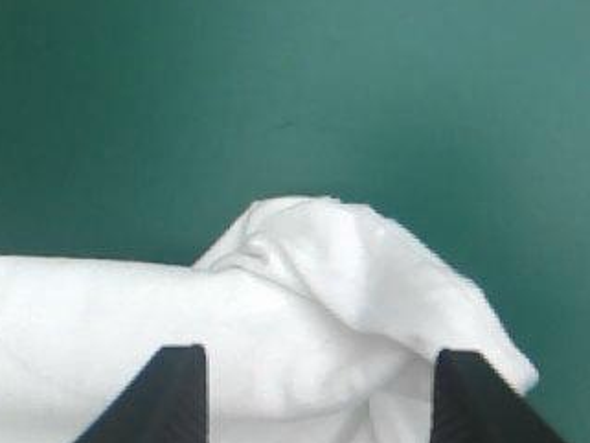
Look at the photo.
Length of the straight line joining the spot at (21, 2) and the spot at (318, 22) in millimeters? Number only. 75
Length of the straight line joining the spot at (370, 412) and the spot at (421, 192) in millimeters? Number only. 52
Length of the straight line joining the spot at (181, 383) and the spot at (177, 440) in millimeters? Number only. 7
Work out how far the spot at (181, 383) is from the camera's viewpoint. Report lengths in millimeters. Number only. 106
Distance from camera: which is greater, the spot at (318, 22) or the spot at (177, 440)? spot at (318, 22)
